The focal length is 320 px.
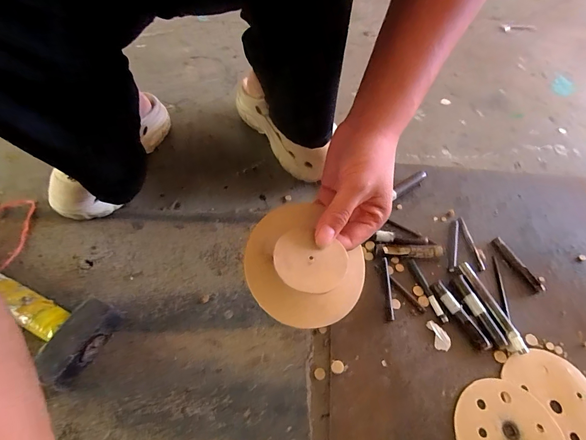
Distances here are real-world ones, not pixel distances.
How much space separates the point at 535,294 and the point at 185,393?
449 millimetres

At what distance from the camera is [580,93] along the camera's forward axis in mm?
674

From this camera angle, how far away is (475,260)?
44.6 cm

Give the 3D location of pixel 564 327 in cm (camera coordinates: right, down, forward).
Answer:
(33.5, 13.3, 39.8)

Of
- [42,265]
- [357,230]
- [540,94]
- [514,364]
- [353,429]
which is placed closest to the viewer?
[357,230]

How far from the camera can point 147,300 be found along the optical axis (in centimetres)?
40.7

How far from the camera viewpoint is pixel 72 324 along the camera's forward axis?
13.75 inches

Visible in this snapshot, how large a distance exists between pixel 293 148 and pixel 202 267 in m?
0.238

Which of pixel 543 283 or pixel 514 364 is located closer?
pixel 514 364

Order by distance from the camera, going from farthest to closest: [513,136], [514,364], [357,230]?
[513,136], [514,364], [357,230]

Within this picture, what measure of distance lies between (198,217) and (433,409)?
0.388 metres

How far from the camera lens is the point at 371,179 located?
0.848 ft

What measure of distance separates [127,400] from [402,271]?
36.4 centimetres

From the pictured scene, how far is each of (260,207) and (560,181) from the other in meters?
0.508

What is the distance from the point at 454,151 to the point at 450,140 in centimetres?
3.3

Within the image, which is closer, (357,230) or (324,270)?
(324,270)

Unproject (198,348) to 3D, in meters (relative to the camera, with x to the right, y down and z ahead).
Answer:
(-0.114, 0.153, 0.379)

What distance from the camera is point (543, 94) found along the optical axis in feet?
2.227

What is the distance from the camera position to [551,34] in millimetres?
824

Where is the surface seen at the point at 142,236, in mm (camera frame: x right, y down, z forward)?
(-218, 24, 457)

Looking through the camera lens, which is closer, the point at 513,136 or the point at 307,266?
the point at 307,266

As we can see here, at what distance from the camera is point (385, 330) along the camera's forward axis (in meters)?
0.388

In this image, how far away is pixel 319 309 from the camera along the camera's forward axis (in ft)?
0.883
